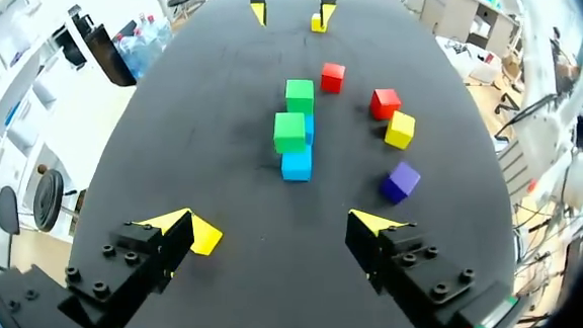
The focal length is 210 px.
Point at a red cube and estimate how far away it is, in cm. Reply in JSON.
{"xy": [332, 80], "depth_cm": 28.8}
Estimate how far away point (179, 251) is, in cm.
8.6
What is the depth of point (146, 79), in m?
0.401
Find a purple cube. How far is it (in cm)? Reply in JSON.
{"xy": [397, 186], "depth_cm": 18.4}
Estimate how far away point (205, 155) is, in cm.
26.9
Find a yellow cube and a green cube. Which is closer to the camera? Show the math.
Yellow cube: pixel (399, 135), depth ≈ 22.2 cm
Green cube: pixel (289, 136), depth ≈ 20.0 cm
Compare the depths: 20.0 < 22.2
Closer to the camera: green cube
